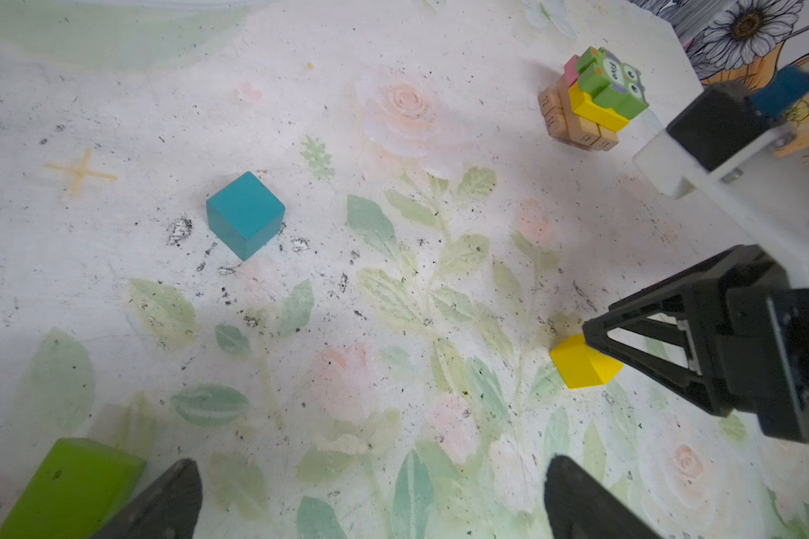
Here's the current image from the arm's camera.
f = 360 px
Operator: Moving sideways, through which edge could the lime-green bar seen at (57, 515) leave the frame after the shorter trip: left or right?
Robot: left
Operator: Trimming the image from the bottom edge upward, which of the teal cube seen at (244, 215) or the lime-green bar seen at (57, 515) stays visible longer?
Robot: the teal cube
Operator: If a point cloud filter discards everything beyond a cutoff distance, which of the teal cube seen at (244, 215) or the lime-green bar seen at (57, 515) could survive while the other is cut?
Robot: the lime-green bar
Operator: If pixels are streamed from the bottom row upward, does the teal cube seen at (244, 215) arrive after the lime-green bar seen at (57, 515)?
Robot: yes
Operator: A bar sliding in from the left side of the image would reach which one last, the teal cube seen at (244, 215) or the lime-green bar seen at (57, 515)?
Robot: the teal cube
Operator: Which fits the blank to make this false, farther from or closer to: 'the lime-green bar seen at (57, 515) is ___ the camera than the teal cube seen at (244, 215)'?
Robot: farther from
